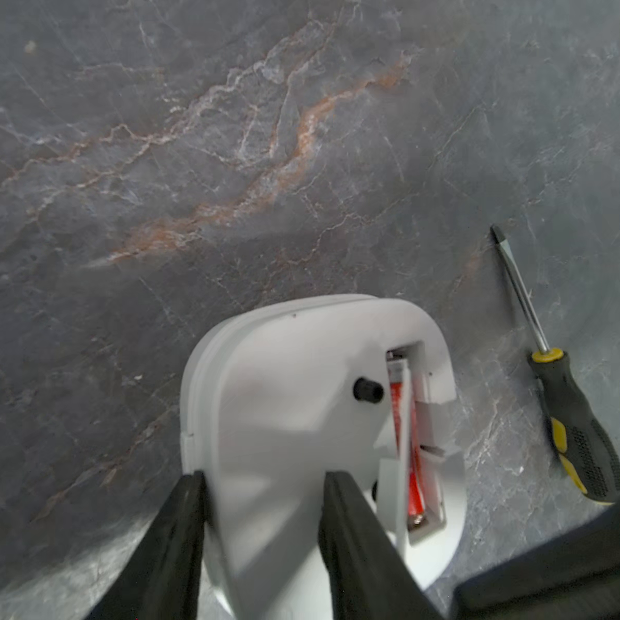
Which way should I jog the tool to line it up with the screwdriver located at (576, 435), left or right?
Right
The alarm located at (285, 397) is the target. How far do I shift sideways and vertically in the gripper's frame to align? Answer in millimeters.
7 mm right, then 23 mm up
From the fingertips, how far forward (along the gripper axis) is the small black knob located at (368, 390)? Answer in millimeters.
19 mm
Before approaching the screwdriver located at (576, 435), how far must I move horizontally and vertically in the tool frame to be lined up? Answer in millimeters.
174 mm right, then 60 mm down
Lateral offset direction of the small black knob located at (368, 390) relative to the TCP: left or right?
Right
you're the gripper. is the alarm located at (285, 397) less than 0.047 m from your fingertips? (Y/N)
Y
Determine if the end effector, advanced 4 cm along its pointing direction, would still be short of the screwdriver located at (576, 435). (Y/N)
Y
